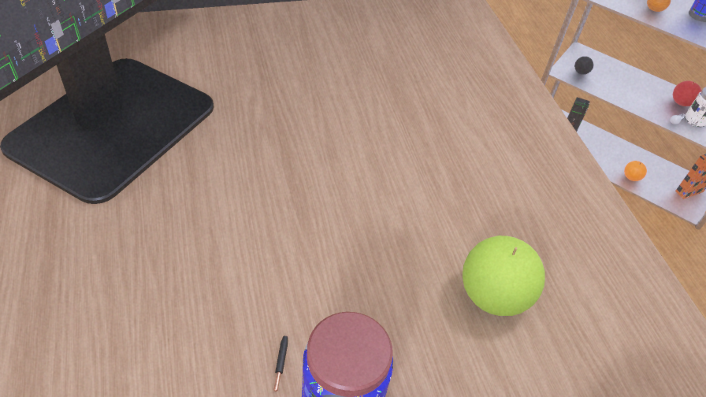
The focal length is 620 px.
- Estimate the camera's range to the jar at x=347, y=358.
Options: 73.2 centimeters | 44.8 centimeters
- 44.8 centimeters
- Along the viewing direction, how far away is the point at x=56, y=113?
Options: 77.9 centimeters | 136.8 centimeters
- 77.9 centimeters
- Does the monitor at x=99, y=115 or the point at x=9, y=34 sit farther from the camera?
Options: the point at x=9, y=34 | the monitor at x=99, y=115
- the monitor at x=99, y=115
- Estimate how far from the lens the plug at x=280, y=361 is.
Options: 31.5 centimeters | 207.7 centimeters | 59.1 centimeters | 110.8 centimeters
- 59.1 centimeters
